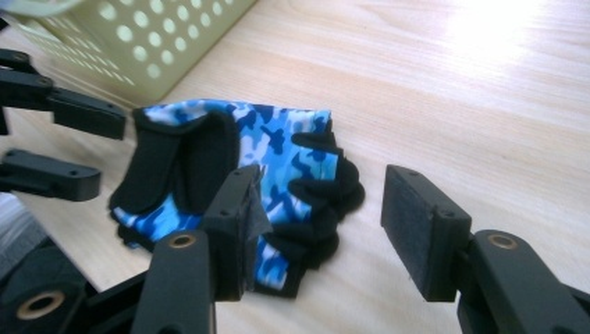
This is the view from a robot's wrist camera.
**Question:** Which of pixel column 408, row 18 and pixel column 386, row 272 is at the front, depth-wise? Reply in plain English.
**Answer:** Closer: pixel column 386, row 272

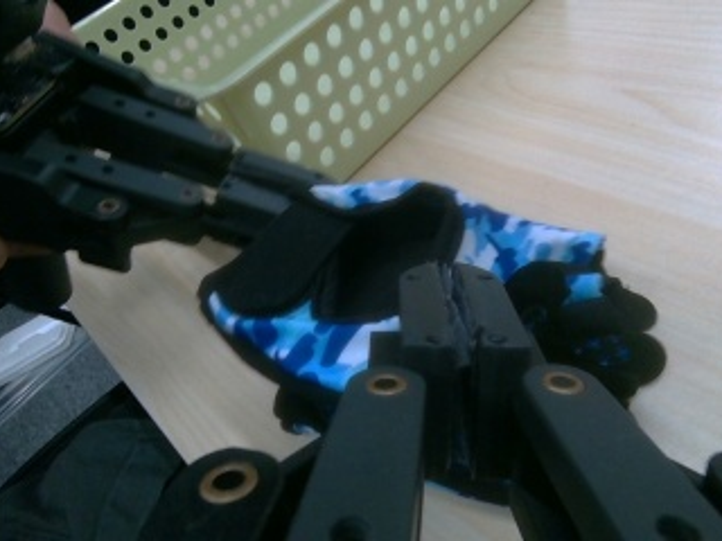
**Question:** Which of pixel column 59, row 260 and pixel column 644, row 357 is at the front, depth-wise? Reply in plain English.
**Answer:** Closer: pixel column 644, row 357

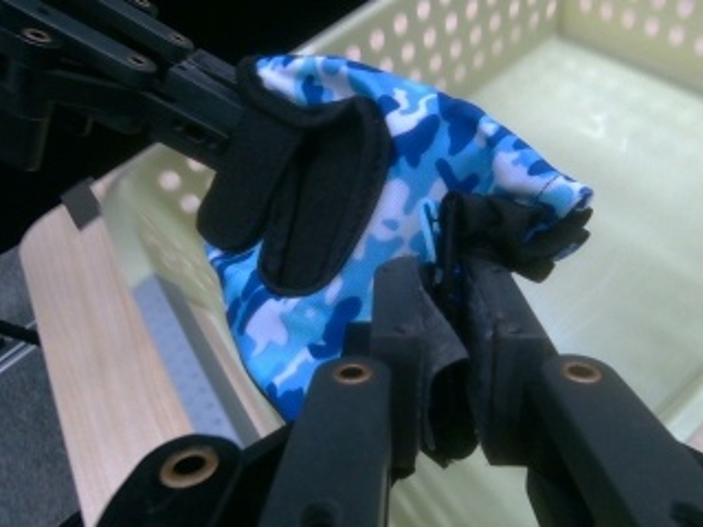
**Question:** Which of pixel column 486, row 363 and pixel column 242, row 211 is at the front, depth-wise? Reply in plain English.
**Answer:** Closer: pixel column 486, row 363

